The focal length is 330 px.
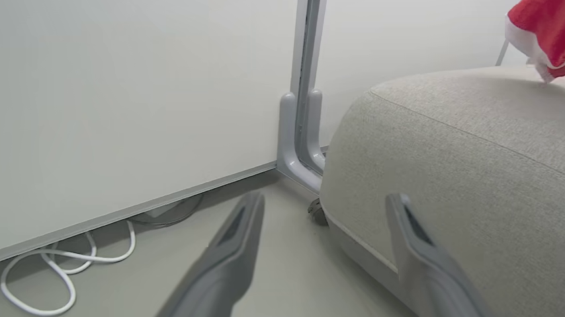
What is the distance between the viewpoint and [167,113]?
57.3 centimetres

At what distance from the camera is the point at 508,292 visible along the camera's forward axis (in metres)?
0.303

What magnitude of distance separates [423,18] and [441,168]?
66.5cm

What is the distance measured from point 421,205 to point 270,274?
1.037 feet

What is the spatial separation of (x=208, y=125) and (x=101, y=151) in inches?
6.87

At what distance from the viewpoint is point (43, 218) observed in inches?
20.71

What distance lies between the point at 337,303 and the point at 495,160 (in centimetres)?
35.1

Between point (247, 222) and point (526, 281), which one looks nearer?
point (247, 222)

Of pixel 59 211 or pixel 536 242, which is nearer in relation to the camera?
pixel 536 242

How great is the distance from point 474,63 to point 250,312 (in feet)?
3.764

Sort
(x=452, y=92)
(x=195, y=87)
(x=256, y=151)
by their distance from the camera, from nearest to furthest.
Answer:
(x=452, y=92)
(x=195, y=87)
(x=256, y=151)

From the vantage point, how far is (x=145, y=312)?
1.674 ft

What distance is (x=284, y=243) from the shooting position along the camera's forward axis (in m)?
0.648

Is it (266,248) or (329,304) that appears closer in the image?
(329,304)

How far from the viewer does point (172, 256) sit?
612 mm

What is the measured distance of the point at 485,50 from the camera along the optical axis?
1.124 metres

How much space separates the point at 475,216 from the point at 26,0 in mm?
562

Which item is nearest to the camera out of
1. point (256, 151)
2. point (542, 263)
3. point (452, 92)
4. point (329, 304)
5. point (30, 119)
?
point (542, 263)

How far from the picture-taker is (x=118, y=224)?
2.213 ft

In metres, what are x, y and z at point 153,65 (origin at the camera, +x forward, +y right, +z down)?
(0.528, -0.190, -0.140)

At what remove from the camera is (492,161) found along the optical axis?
1.032 feet

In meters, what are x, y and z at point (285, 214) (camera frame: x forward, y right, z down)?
(0.726, 0.008, 0.124)

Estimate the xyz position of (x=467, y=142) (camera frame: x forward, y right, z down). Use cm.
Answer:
(34.0, 20.8, -1.9)
